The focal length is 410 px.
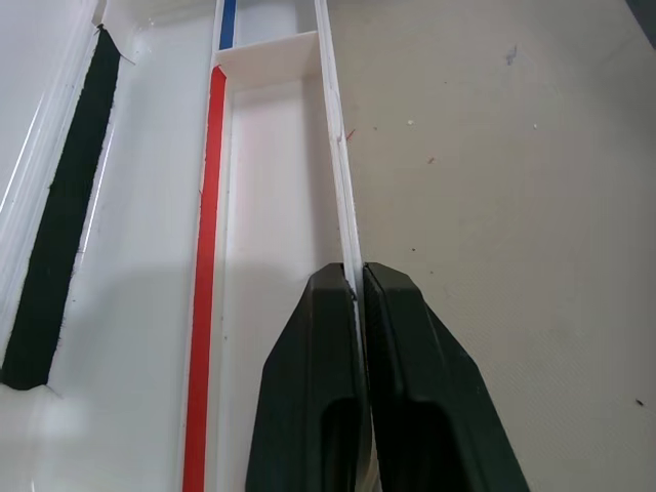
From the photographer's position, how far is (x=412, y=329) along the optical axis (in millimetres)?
67

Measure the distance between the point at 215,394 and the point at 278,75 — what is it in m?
0.106

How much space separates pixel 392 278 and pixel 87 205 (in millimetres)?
100

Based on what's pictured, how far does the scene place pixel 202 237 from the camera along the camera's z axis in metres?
0.112

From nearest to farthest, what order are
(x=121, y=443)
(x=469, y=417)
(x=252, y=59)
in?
(x=469, y=417) < (x=121, y=443) < (x=252, y=59)

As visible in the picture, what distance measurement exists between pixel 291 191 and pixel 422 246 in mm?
41

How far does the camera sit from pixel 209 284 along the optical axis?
4.30 inches

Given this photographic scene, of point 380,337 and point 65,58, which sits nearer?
point 380,337

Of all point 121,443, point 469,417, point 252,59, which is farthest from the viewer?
point 252,59

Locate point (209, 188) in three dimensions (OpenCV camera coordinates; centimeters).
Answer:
(-3.5, -1.9, 11.9)

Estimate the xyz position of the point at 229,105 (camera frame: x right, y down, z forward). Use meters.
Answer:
(-0.034, -0.050, 0.138)

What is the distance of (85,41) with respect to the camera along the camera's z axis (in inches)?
5.16

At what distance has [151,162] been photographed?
0.431 feet

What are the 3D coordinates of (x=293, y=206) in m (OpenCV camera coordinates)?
(-0.010, -0.013, 0.117)

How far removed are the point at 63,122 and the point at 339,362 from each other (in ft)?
0.376

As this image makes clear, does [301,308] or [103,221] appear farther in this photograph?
[103,221]

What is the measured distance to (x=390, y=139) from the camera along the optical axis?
0.441 feet

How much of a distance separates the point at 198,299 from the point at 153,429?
0.107 feet

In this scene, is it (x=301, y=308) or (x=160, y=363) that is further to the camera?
(x=160, y=363)

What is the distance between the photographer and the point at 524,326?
0.100 metres

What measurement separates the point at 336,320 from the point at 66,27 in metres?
0.133

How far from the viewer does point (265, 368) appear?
0.216 ft

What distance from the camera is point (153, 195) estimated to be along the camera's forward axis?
126mm
